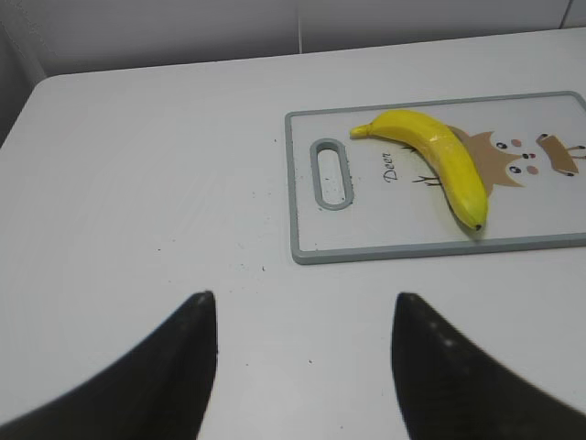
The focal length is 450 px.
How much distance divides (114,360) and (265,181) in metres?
0.23

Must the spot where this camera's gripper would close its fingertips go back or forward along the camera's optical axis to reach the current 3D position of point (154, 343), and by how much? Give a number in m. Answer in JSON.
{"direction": "back", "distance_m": 0.030}

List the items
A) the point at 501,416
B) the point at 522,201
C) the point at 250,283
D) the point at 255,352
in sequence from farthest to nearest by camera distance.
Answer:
1. the point at 522,201
2. the point at 250,283
3. the point at 255,352
4. the point at 501,416

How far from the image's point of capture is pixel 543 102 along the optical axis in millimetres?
539

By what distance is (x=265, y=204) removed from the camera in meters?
0.47

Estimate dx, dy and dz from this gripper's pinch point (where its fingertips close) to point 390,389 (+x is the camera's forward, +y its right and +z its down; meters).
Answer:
(0.215, 0.069, 0.101)

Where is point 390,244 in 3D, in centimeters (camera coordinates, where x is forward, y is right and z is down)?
(41.7, 9.0, 3.7)

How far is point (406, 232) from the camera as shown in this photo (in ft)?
1.39

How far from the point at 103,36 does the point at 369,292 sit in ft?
1.86

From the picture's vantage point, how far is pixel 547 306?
369 millimetres

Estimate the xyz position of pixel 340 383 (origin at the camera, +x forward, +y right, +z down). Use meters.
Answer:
(0.340, 0.035, 0.134)

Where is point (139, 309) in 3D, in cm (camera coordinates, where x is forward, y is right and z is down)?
(39.7, -13.4, 9.2)

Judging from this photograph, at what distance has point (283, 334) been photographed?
0.37 m

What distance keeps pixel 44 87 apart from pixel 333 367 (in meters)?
0.58

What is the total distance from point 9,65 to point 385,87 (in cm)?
56.3

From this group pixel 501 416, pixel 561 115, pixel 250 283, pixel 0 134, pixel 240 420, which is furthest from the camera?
pixel 0 134

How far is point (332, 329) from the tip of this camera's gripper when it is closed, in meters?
0.26

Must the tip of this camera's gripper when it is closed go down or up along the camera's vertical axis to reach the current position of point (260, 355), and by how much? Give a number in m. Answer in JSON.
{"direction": "down", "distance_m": 0.085}

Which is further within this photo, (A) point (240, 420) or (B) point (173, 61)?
(B) point (173, 61)

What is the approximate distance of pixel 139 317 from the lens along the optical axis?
392mm

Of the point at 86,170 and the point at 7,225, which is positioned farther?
the point at 86,170

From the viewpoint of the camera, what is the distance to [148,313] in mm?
393

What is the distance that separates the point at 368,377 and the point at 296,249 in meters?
0.13

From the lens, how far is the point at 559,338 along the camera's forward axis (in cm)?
34.9

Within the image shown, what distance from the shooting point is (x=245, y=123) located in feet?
1.85

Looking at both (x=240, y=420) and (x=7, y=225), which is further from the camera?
(x=7, y=225)

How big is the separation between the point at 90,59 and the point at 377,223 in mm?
544
